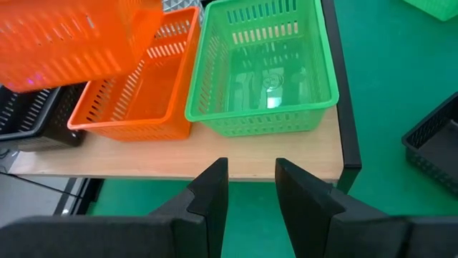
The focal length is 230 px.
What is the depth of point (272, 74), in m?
0.256
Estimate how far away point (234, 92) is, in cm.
25.9
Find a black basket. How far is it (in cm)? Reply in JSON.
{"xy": [36, 112], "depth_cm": 31.8}
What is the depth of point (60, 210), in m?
0.422
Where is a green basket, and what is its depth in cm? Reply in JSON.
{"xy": [262, 92], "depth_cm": 24.8}
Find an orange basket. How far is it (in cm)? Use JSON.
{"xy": [129, 110], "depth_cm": 28.9}
